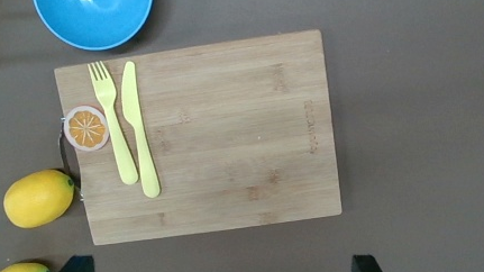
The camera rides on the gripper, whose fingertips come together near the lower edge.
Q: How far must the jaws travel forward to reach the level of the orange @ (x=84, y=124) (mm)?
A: That'd be 379 millimeters.
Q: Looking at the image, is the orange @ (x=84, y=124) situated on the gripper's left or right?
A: Left, as far as I can tell.
